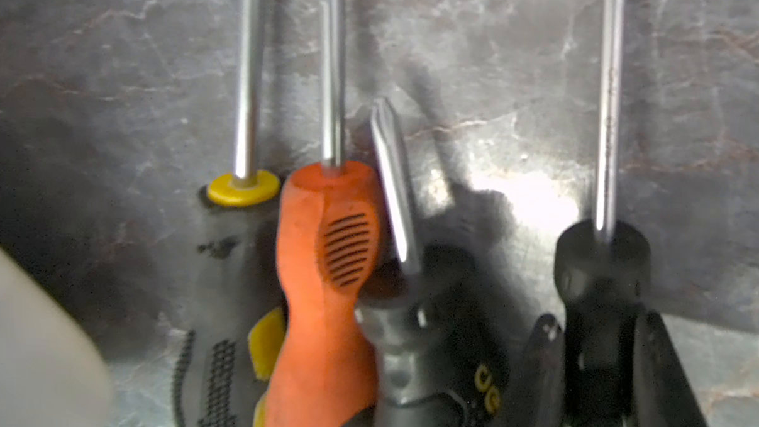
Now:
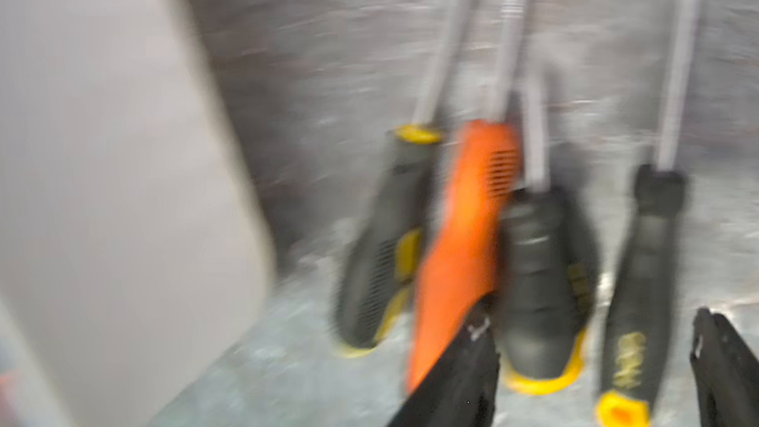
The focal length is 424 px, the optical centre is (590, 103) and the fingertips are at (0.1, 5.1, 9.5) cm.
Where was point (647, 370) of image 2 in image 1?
out of view
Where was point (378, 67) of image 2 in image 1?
[186, 89]
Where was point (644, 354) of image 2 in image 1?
out of view
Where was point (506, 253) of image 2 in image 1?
[375, 365]
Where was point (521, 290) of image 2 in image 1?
out of view
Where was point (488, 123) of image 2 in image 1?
[323, 176]
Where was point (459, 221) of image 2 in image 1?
[303, 322]
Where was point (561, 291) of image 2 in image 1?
[455, 423]
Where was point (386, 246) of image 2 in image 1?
[222, 350]
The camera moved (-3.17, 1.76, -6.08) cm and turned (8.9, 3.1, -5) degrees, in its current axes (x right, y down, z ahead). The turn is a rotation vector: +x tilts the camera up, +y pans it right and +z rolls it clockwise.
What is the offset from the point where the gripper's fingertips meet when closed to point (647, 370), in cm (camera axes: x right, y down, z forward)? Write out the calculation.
Same point in image 1: out of view, so can't triangulate
Estimated depth: about 13.9 cm
Right of the camera: about 1.9 cm
Down from the camera: about 8.2 cm
From the fingertips = (right, down, depth) - fingertips = (1.9, 8.2, 13.9) - (0.1, 5.1, 9.5) = (1.8, 3.1, 4.4) cm
Between the fingers? no
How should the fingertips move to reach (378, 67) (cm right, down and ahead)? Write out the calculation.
Same point in image 1: (186, 89)
Lens distortion: small
With the camera's turn undone = (186, 89) rotated by (-8.9, -3.1, 5) degrees = (140, 118)
Shift in x = 140 - 378 = -238 px
Pixels from centre = 140 - 590 = -450 px
Depth = (focal length * move right - pixels from centre * move ahead) / shift = (424 * (-3.17) - (-450) * (-6.08)) / (-238) = (-1344.08 - 2736) / (-238) = -4080.08 / (-238) = 17.1 cm
Right of the camera: about -8.6 cm
Down from the camera: about -1.3 cm
From the fingertips = (right, down, depth) - fingertips = (-8.6, -1.3, 17.1) - (0.1, 5.1, 9.5) = (-8.7, -6.4, 7.6) cm
Between the fingers? no
